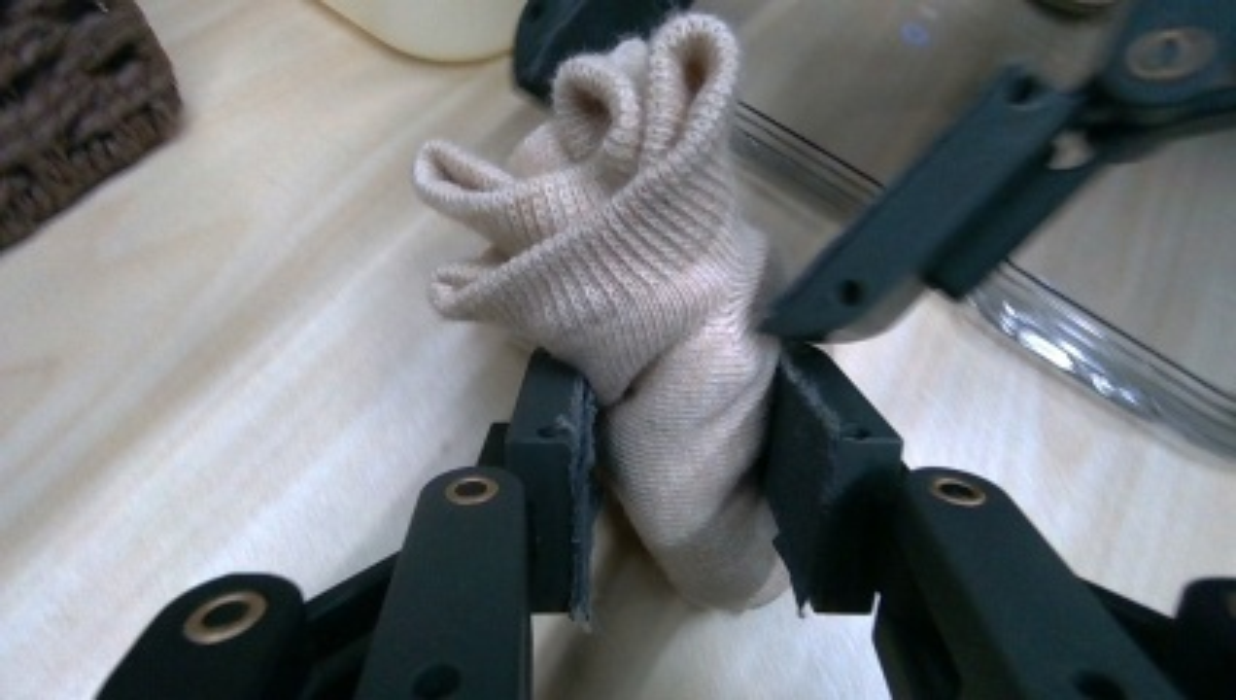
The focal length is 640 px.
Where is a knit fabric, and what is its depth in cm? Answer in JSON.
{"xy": [619, 272], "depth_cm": 6.9}
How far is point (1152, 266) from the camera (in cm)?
15.5
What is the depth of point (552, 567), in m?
0.065
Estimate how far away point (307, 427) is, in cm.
11.2
